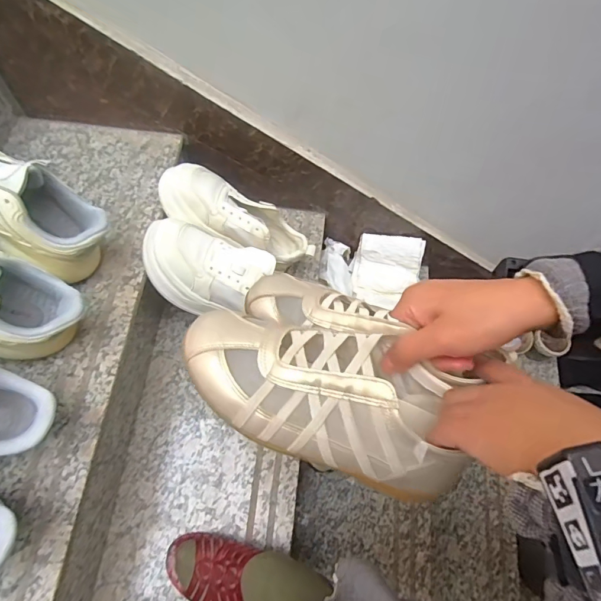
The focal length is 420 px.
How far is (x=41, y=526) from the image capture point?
0.460m

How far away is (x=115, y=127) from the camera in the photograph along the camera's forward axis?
0.678 metres

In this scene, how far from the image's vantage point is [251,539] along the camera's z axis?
2.014 feet

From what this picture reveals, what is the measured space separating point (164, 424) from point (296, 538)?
325 millimetres

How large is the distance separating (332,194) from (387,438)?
55.3 centimetres

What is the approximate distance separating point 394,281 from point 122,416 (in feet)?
1.883

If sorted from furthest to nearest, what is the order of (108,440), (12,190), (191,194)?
(191,194) > (108,440) > (12,190)

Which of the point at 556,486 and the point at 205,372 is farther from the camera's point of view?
the point at 205,372

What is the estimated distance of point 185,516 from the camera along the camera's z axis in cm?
61.8

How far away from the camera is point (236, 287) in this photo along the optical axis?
604mm

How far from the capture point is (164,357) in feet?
2.312

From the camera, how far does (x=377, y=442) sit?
0.302m

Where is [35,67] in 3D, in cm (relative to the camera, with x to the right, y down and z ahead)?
(-37.0, -32.7, 59.0)

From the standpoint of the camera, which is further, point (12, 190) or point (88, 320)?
point (88, 320)

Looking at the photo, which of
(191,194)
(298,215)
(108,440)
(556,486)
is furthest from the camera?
(298,215)

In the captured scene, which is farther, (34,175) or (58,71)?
(58,71)

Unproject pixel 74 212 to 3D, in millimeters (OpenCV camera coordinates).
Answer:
(-286, -111, 532)

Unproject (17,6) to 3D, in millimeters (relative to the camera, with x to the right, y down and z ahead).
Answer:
(-341, -354, 508)

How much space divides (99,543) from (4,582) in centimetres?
13.9

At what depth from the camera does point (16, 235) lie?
0.466m

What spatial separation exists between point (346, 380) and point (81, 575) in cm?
46.9

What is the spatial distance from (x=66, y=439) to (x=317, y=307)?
0.355m

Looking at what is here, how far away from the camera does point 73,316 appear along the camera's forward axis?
0.456 m
